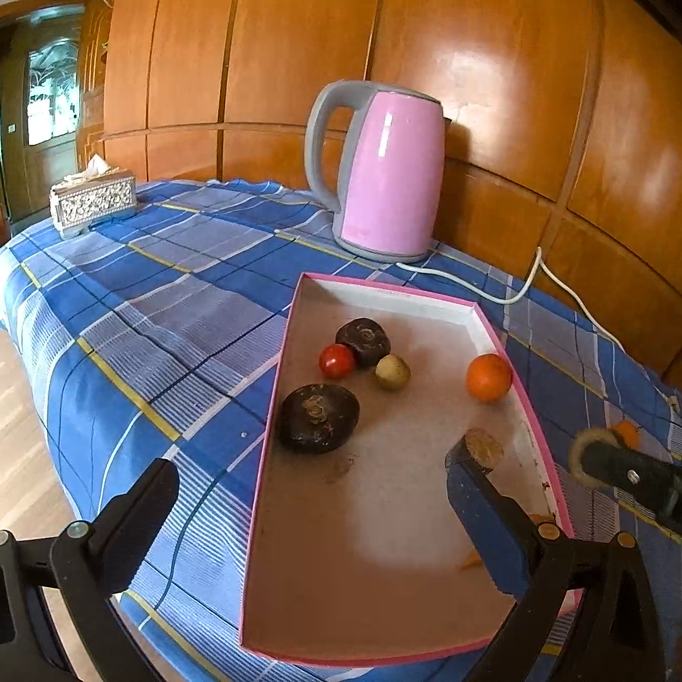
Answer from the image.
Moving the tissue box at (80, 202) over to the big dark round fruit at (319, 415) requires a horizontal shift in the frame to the right.
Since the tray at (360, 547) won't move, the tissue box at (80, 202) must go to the right in the image to meet it.
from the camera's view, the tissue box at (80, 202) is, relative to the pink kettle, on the left.
